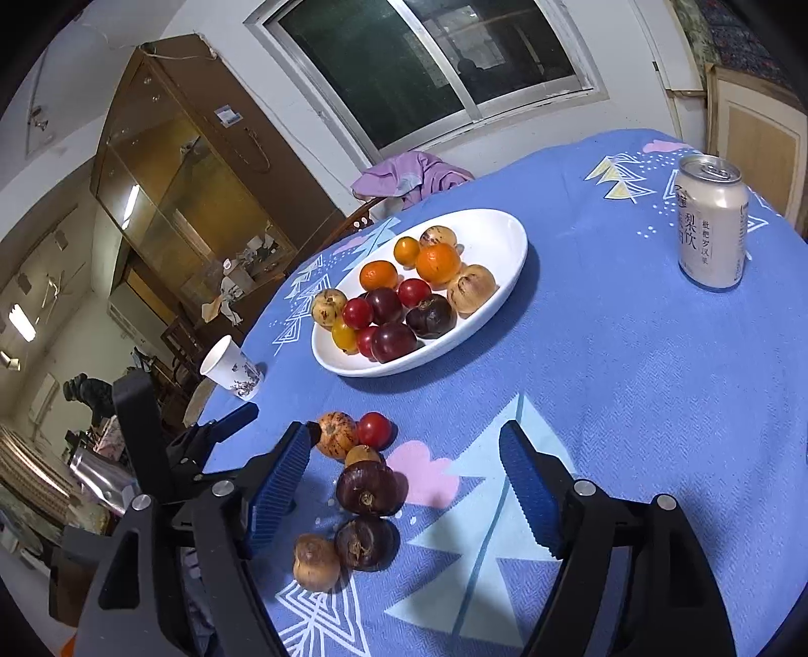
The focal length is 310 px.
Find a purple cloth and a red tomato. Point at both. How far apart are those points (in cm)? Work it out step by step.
Purple cloth: pixel (413, 174), depth ≈ 97.8 cm
Red tomato: pixel (374, 429), depth ≈ 22.6 cm
Difference across the image ≈ 66.2 cm
Depth difference = 97.8 - 22.6 = 75.2 cm
Total distance = √(difference across the image² + depth difference²) = √(66.2² + 75.2²) = 100.2 cm
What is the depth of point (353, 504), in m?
0.187
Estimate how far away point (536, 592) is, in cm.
11.2
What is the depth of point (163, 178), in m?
0.995
